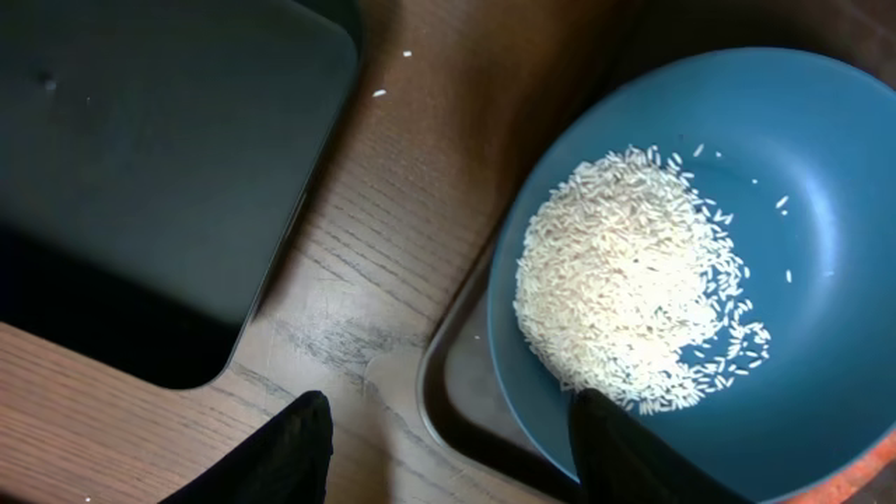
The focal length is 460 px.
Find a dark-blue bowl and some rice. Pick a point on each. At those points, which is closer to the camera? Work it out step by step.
Dark-blue bowl: at (781, 109), depth ≈ 19.7 cm
Rice: at (618, 301), depth ≈ 22.7 cm
Comparison: 19.7 < 22.7
Closer: dark-blue bowl
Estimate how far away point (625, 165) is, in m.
0.215
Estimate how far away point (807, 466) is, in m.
0.209
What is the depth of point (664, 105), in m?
0.198
